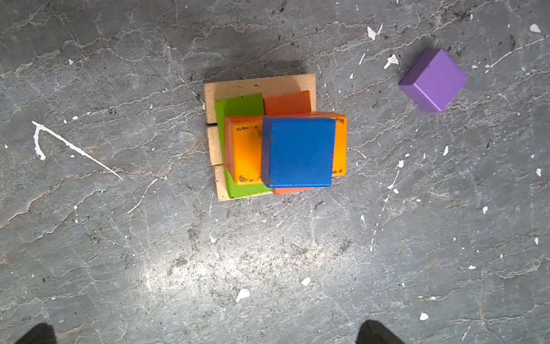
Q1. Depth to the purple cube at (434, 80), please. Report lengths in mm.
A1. 243

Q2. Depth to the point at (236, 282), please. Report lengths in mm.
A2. 248

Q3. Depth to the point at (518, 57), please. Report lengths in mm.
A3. 276

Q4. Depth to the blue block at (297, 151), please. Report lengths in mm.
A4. 145

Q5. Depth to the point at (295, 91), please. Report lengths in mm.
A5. 216

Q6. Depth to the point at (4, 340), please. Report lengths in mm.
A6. 204

